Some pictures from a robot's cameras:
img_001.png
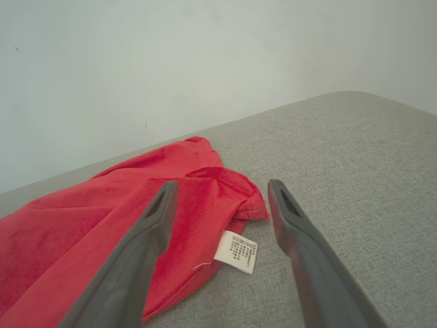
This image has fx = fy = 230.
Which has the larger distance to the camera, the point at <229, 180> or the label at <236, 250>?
point at <229, 180>

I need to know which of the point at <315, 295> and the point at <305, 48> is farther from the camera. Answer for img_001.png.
point at <305, 48>

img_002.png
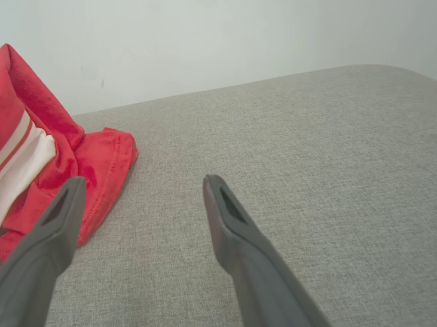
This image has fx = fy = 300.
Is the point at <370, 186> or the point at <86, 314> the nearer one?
point at <86, 314>

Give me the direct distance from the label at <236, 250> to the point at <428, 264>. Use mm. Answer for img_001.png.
136

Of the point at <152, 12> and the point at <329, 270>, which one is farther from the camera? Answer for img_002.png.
point at <152, 12>

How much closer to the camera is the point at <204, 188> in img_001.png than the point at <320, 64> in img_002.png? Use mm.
445

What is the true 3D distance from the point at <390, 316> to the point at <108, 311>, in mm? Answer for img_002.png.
159

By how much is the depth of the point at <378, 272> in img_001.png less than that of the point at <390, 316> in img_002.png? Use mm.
28

